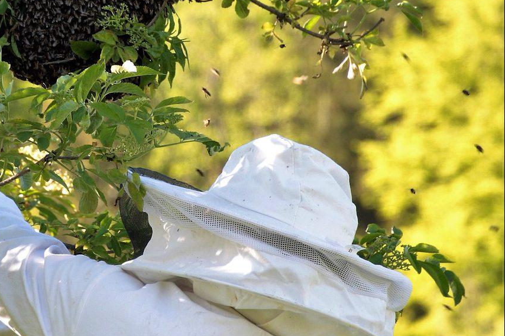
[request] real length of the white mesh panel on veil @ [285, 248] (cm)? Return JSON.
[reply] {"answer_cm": 36}
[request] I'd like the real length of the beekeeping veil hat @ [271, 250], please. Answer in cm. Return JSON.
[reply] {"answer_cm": 39}
